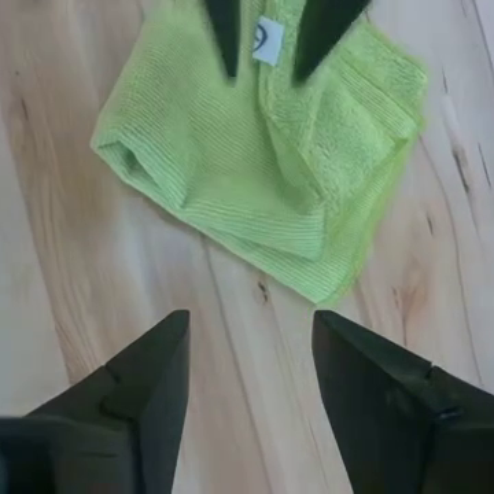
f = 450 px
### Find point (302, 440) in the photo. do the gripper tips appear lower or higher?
Higher.

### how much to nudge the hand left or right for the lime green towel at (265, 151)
1.7 cm to the right.

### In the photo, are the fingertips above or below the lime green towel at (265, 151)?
Below.

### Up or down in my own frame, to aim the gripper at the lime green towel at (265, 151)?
Up.

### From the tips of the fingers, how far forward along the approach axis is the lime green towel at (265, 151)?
13.8 cm.

